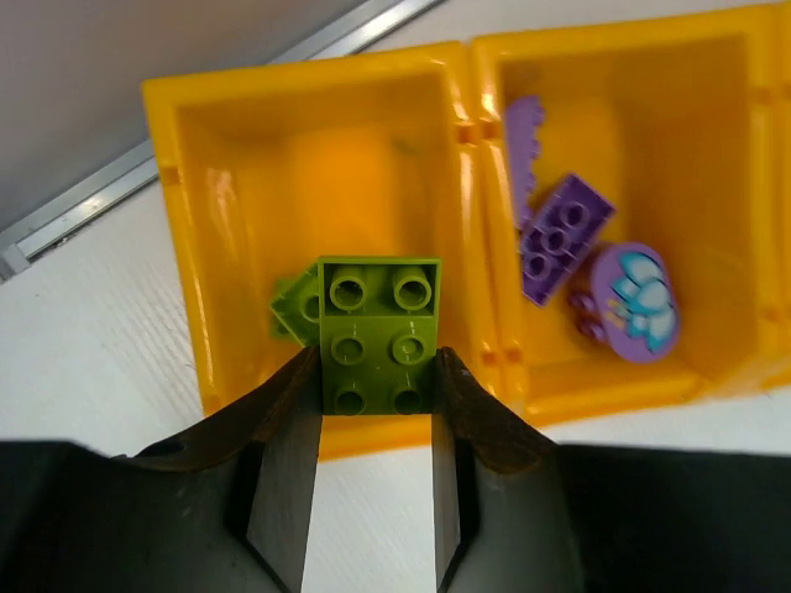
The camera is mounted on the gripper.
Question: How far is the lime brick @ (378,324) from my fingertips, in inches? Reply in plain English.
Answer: Straight-line range from the fingertips to the lime brick @ (378,324): 1.0 inches.

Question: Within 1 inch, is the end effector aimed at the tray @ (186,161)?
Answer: no

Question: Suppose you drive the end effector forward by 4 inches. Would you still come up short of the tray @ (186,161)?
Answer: no

